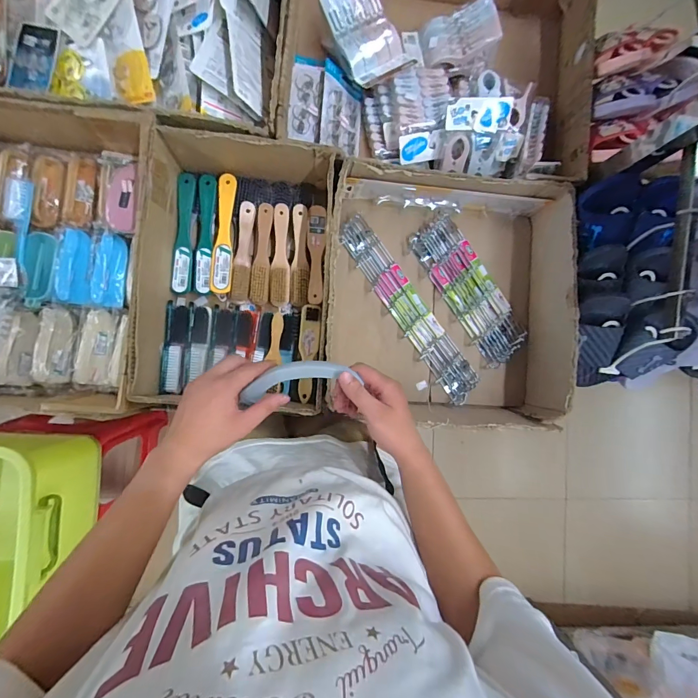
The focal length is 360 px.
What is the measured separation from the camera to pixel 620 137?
27.66 inches

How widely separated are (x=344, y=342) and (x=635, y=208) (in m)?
0.596

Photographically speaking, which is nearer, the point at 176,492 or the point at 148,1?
the point at 176,492

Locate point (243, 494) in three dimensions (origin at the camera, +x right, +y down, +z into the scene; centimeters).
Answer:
(-12.6, 17.4, 43.2)

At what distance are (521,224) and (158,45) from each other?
0.784 meters

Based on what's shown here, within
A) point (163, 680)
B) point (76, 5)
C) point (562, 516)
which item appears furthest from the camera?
point (562, 516)

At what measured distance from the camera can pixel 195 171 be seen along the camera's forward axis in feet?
2.268

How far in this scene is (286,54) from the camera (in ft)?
2.069

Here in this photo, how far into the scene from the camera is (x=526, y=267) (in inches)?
30.98

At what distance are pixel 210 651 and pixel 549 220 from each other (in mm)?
833

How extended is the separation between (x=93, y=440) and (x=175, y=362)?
1.547ft

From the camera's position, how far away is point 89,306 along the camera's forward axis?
0.647 m

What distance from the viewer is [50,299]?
25.53 inches

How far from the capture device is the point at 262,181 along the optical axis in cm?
71.1

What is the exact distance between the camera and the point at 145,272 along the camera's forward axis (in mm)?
576

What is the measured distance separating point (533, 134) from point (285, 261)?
1.790 feet

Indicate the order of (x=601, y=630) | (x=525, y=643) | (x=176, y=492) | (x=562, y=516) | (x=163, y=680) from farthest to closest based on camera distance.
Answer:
(x=562, y=516)
(x=601, y=630)
(x=176, y=492)
(x=525, y=643)
(x=163, y=680)

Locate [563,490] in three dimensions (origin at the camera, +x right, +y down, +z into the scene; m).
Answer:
(0.930, 0.612, 1.574)

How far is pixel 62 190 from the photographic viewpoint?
0.666 metres

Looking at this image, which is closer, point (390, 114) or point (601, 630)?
point (390, 114)

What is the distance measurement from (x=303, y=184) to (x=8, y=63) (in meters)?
0.555

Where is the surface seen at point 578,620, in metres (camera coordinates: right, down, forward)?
(0.953, 1.131, 1.511)
